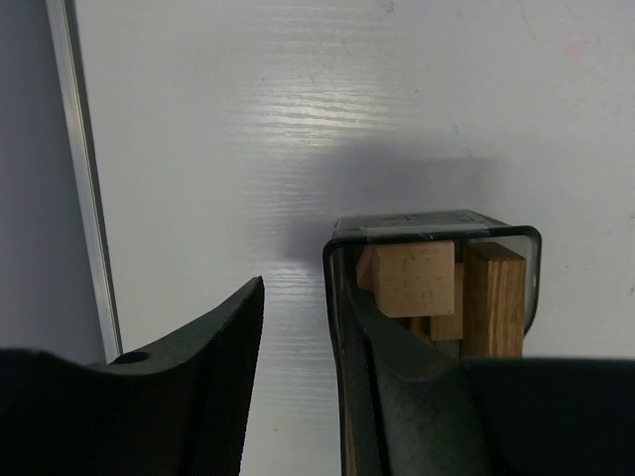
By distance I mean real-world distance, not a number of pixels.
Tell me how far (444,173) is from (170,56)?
0.497 feet

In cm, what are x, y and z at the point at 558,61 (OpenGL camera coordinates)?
(11.5, 8.5, -18.3)

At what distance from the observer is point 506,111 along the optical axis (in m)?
0.19

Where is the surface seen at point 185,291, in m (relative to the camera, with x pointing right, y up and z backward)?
(-0.076, -0.029, -0.224)

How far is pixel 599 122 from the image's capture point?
7.38 inches

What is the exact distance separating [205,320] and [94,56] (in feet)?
0.57

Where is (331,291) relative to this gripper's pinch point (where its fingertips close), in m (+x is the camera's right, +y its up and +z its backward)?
(0.012, -0.002, -0.003)

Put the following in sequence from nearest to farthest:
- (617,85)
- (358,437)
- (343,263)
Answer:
(358,437)
(343,263)
(617,85)

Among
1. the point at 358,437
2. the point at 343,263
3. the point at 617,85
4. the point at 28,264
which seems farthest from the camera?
the point at 28,264

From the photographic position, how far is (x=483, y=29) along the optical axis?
0.18 m

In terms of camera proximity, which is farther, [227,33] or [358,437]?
[227,33]

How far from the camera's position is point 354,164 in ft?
0.66

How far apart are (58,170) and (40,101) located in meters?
0.04

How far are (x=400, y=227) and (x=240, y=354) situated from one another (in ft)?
0.29

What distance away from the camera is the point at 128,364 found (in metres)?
0.07

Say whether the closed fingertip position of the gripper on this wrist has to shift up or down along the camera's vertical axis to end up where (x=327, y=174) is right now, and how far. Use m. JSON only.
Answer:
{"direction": "up", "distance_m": 0.052}

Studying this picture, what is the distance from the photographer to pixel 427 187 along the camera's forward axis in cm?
20.1

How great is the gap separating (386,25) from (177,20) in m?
0.10

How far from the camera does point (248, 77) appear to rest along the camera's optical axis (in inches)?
7.65

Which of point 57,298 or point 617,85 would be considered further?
point 57,298

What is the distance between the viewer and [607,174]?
0.19 m

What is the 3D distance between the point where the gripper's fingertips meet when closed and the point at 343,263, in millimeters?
19

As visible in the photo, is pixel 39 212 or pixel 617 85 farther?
pixel 39 212

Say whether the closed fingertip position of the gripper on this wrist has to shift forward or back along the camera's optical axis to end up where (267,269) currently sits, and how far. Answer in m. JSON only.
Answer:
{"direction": "forward", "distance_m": 0.068}

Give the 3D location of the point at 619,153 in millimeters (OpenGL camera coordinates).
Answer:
(150, 43, -190)

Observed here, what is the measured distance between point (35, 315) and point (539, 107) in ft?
0.97

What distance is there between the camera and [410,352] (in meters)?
0.08
